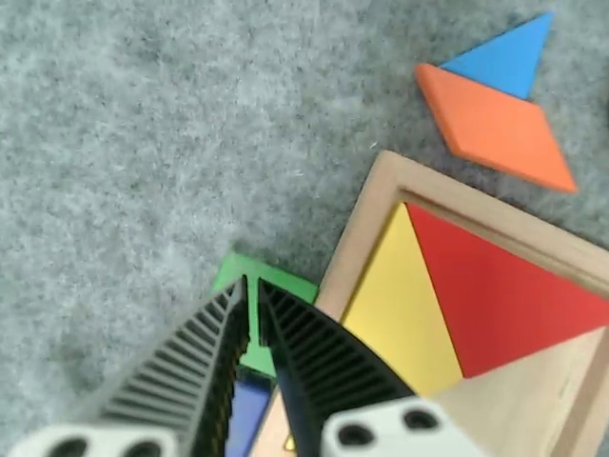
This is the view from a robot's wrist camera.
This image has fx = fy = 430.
From where this photo was taken, how far away is pixel (180, 248)? Answer: Estimated at 6.3 in.
Quick one: depth of pixel (123, 344)? Answer: That's 6.3 in.
Quick one: depth of pixel (233, 141)? Answer: Roughly 6.3 in.
